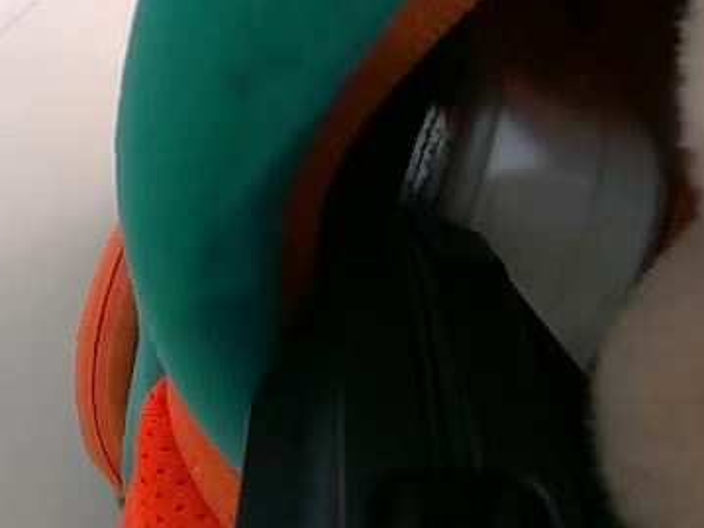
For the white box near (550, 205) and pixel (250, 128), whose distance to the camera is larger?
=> Farther: the white box near (550, 205)
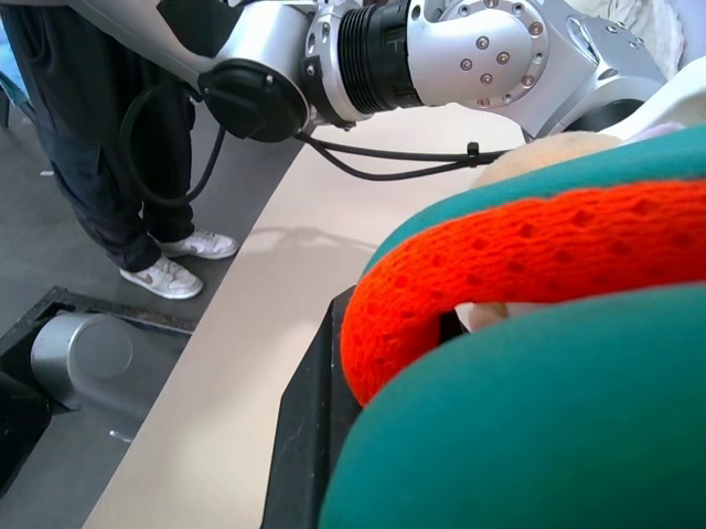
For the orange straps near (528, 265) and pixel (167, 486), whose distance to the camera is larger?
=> Farther: pixel (167, 486)
